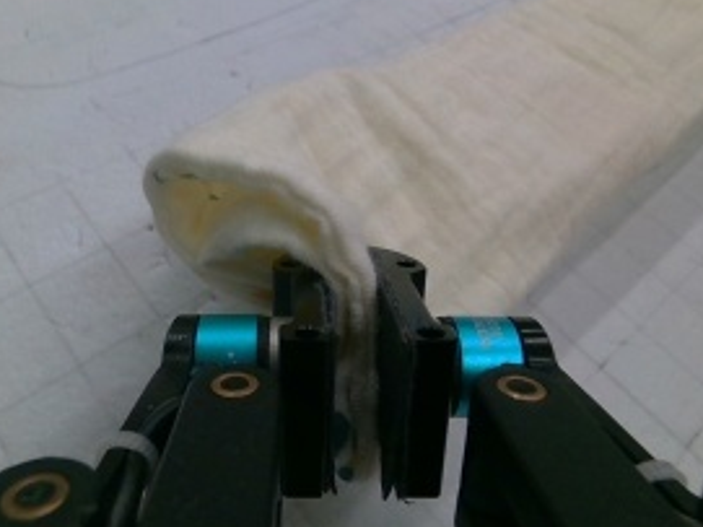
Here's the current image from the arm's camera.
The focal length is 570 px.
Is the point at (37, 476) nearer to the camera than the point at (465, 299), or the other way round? the point at (37, 476)
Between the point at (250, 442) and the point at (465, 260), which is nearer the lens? the point at (250, 442)
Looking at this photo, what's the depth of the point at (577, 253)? 0.166m
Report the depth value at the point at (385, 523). 0.111m
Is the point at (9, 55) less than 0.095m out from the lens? nope
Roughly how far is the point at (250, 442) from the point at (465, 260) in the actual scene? 0.076m
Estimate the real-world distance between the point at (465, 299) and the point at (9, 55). 0.149m
